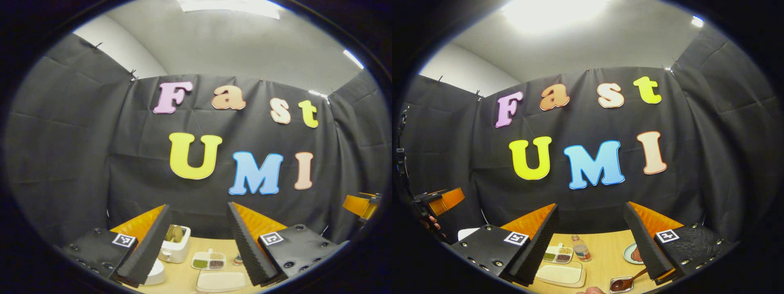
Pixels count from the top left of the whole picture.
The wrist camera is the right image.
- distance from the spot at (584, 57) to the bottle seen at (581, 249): 2607 millimetres
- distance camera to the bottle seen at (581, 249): 367 millimetres
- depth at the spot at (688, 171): 663 millimetres
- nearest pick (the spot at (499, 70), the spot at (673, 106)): The spot at (673, 106)
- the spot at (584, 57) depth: 1761 millimetres
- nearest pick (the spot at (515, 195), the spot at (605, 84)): The spot at (515, 195)
